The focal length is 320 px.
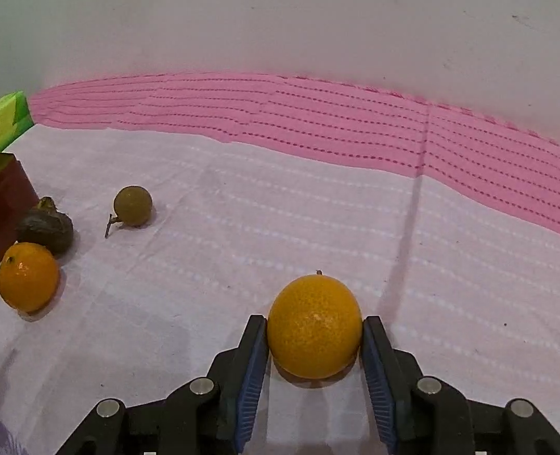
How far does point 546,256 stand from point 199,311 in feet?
0.68

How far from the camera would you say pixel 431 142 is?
23.3 centimetres

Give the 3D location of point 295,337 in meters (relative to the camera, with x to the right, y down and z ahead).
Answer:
(0.005, 0.037, 0.105)

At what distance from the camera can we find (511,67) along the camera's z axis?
22.7cm

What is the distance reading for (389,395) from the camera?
0.07 m

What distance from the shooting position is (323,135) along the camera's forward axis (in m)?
0.24

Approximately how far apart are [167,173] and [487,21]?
0.32 m

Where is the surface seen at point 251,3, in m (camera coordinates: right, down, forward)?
(-0.038, -0.248, 0.292)

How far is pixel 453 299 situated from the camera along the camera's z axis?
13.4cm

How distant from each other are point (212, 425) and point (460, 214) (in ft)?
0.59

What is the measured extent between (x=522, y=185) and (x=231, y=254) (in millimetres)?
222

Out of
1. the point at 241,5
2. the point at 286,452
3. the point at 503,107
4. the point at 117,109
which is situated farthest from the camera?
the point at 117,109

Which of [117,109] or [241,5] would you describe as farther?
[117,109]

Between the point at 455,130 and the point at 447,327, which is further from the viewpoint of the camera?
the point at 455,130

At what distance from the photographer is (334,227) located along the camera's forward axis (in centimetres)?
17.5

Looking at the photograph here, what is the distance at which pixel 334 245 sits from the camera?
0.545 ft

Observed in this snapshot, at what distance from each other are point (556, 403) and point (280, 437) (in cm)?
12.6

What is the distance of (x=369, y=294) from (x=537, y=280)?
10.5 centimetres

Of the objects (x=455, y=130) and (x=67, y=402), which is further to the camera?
(x=455, y=130)

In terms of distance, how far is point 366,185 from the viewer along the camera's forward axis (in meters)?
0.20

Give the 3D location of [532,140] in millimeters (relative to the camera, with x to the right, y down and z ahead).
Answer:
(246, -91, 236)

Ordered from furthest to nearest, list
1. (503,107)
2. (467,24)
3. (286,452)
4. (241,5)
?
(241,5) > (503,107) > (467,24) > (286,452)

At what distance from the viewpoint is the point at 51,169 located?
252 mm
